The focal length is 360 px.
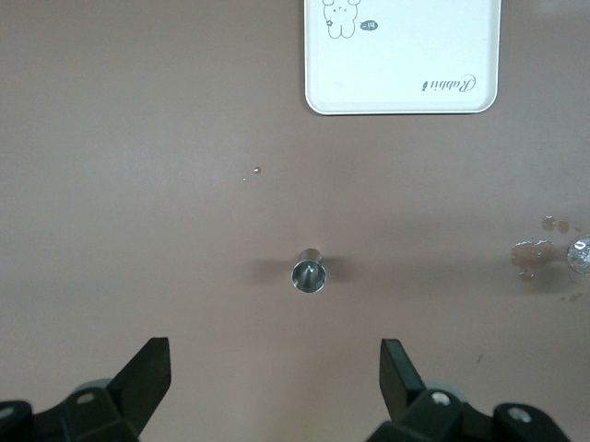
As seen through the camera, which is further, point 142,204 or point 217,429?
point 217,429

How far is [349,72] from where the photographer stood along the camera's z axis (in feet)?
1.876

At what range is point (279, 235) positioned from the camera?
0.603m

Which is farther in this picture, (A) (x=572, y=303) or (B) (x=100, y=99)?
(A) (x=572, y=303)

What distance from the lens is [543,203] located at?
595mm

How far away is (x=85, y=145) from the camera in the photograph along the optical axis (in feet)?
1.919

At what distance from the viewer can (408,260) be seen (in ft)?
1.990

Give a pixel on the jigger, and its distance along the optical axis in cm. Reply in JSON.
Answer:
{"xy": [309, 273], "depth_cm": 49.9}

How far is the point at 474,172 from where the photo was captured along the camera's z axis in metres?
0.590

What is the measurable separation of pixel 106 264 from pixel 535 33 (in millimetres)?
799

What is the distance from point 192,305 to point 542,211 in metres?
0.616

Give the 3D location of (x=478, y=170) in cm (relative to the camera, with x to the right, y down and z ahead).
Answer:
(30.0, -9.0, 59.0)

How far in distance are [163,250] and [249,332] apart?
8.06 inches

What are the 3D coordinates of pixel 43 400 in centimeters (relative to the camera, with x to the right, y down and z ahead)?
(-45.4, 31.4, 63.4)

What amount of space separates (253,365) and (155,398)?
1.725ft

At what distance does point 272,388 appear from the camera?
632 millimetres

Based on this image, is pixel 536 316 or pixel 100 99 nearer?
pixel 100 99

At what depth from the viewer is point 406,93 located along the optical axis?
0.575 m
